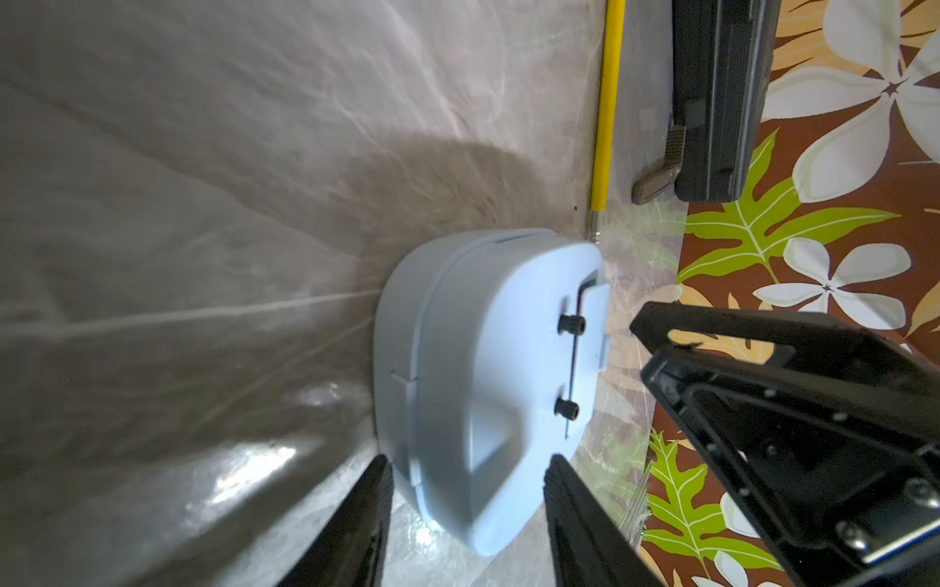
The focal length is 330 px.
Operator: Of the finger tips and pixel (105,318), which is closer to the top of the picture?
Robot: pixel (105,318)
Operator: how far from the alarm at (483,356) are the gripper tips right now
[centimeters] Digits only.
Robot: 4.0
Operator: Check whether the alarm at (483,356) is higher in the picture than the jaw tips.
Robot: yes
